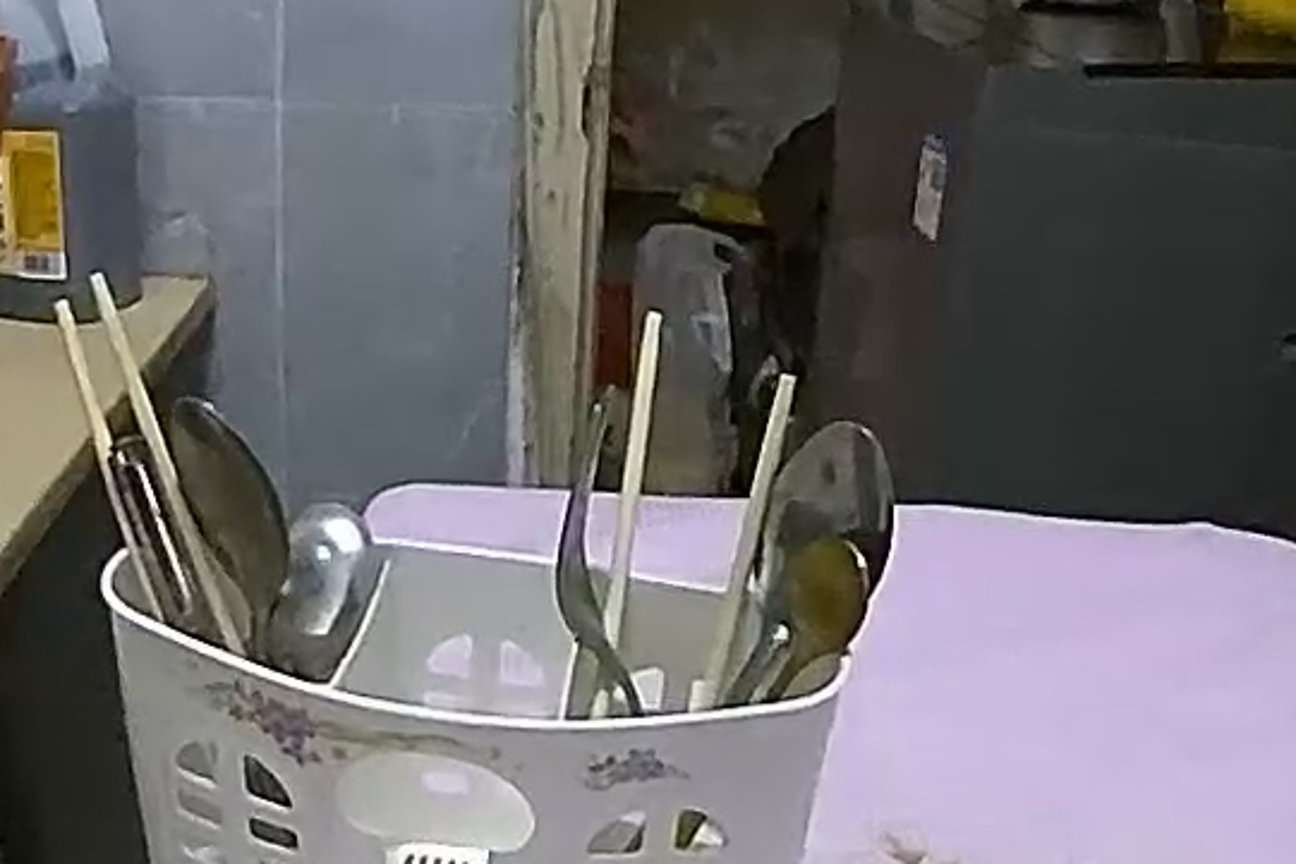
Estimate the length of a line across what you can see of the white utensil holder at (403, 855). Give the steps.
Physical span ~ 17.3 cm
Edges: (136, 755), (799, 855)
Span in the image = sqrt((799 - 136)**2 + (855 - 755)**2) = 670 px
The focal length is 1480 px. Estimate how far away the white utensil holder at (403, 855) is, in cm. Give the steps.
Depth = focal length * physical span / span in the image = 1480 * 17.3 / 670 = 38.2 cm
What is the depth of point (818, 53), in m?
2.152
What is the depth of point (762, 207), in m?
1.987
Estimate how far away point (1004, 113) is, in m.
1.302
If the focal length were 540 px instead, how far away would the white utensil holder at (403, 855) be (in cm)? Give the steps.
Depth = focal length * physical span / span in the image = 540 * 17.3 / 670 = 13.9 cm
